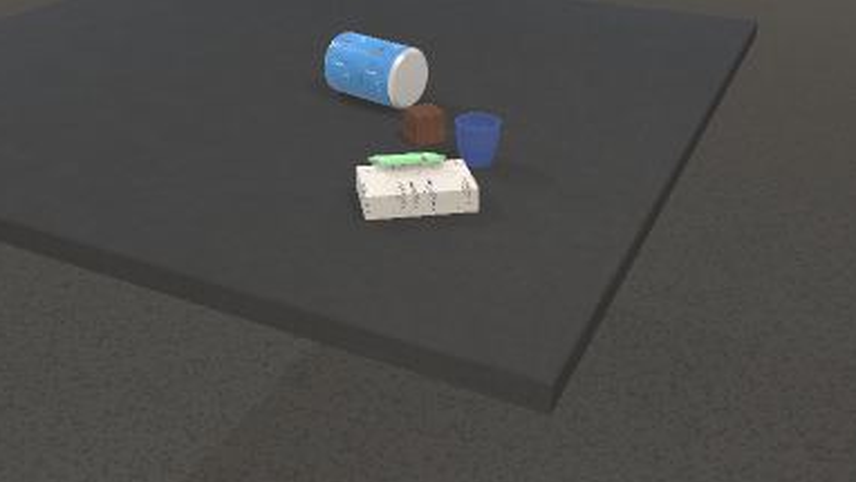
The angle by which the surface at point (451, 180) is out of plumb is 88 deg.
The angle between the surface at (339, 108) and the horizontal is 0 deg.
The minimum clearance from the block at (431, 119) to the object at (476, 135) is 0.039m.
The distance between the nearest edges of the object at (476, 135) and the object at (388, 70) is 0.131m.
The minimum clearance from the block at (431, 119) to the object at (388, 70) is 0.056m.
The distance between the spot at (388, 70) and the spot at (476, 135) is 0.179m.
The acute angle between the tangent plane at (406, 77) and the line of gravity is 1 deg.
